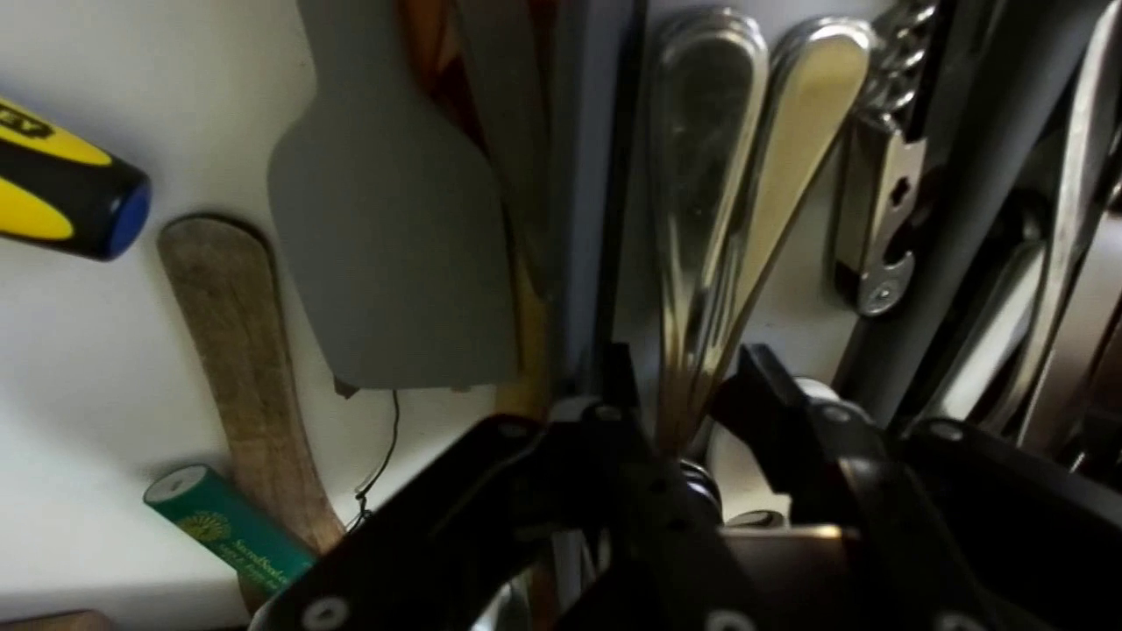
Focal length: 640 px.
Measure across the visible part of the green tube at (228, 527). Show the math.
Physical span: about 2.3 cm
Opposite edges: (211, 551), (248, 501)
Span in the image = sqrt((248 - 211)^2 + (551 - 501)^2) = 62 px
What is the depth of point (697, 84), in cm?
13.7
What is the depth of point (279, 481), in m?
0.226
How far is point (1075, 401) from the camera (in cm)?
21.8
